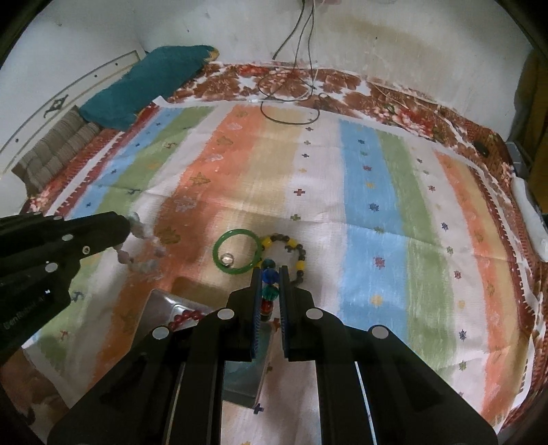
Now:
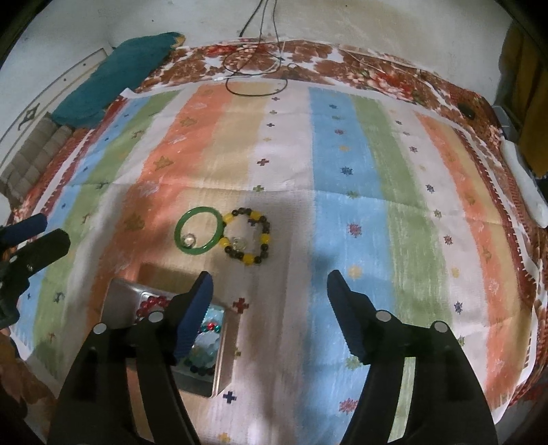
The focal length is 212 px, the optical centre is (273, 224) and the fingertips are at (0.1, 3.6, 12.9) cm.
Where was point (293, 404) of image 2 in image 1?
[319, 415]
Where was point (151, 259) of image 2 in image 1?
[187, 274]
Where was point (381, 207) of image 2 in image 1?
[402, 243]
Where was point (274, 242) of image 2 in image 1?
[308, 269]
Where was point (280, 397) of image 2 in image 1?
[307, 408]
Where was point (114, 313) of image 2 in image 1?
[150, 322]
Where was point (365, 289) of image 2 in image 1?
[385, 315]
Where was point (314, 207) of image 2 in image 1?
[346, 240]
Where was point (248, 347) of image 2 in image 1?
[280, 363]
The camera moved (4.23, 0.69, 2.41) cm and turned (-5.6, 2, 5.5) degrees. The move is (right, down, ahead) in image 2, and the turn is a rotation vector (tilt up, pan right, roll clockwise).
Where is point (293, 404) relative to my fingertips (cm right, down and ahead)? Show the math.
In image 1: (319, 415)
Lens distortion: too large to triangulate
Depth ≈ 16.3 cm
Right of the camera ≈ 2.1 cm
Down from the camera ≈ 19.3 cm
From the fingertips = (right, down, depth) − fingertips = (2.1, 19.3, 16.3) − (0.1, 3.6, 12.9) = (2.0, 15.7, 3.4) cm
Between the fingers? no
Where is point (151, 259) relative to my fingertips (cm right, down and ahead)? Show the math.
In image 1: (187, 274)
Lens distortion: too large to triangulate
Depth ≈ 25.1 cm
Right of the camera ≈ -16.6 cm
Down from the camera ≈ 4.9 cm
From the fingertips = (right, down, depth) − fingertips = (-16.6, 4.9, 25.1) − (0.1, 3.6, 12.9) = (-16.7, 1.3, 12.2) cm
Between the fingers? no
